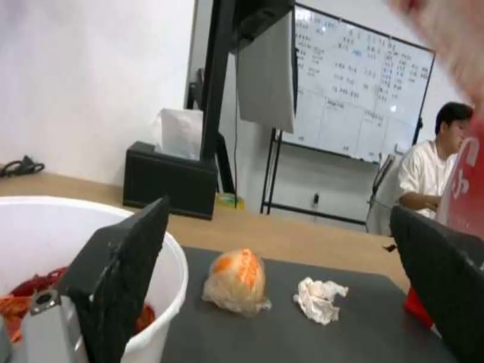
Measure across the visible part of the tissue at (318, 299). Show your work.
Physical size: about 6.1 cm
Edge pixels: (311, 319), (325, 281)
Size in pixels = sqrt((325 - 311)^2 + (319 - 281)^2) = 40 px
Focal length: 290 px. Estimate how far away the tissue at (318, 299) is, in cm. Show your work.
Depth = focal length * physical size / size in pixels = 290 * 6.1 / 40 = 44.2 cm
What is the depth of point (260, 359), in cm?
33.5
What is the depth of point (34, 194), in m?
0.564
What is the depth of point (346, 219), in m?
3.496
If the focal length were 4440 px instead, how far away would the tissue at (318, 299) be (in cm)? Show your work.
Depth = focal length * physical size / size in pixels = 4440 * 6.1 / 40 = 677.1 cm
